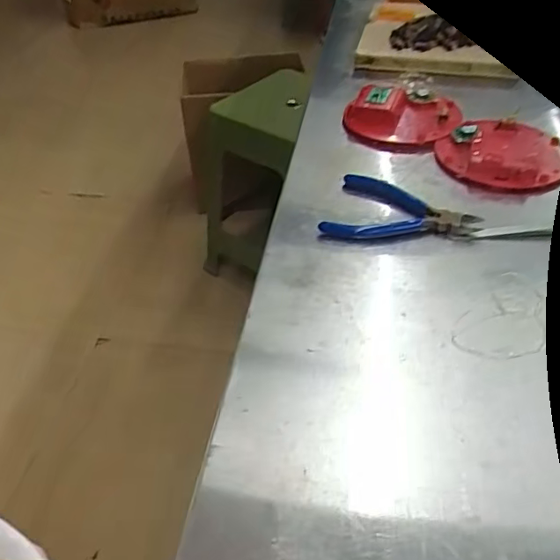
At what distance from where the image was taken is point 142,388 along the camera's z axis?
1172mm

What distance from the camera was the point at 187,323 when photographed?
52.63 inches

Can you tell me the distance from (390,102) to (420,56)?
13.7cm

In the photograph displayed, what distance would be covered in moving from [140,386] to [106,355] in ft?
0.41

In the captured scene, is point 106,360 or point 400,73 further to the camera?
point 106,360

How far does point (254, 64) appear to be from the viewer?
1297 mm

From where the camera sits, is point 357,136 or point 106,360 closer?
point 357,136

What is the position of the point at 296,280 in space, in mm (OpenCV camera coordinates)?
(12, 0, 401)

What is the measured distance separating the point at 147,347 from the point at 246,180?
0.45m

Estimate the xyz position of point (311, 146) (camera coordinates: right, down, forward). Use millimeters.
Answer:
(33, -139, 563)

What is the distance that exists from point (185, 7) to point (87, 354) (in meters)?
1.63

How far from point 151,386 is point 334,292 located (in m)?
0.88

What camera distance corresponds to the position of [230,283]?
137.4cm

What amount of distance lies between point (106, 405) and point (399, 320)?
93.9 cm

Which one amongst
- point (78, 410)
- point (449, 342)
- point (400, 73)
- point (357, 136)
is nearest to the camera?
point (449, 342)

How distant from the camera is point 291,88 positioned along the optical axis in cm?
109.4

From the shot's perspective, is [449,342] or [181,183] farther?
[181,183]

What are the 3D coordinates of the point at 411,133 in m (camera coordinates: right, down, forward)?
(0.131, -0.146, 0.538)

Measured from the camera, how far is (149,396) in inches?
45.62

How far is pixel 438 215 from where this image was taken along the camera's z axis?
43.6cm

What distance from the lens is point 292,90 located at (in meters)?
1.10

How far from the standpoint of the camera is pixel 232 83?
4.453 ft

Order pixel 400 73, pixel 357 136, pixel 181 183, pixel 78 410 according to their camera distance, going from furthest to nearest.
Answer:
1. pixel 181 183
2. pixel 78 410
3. pixel 400 73
4. pixel 357 136
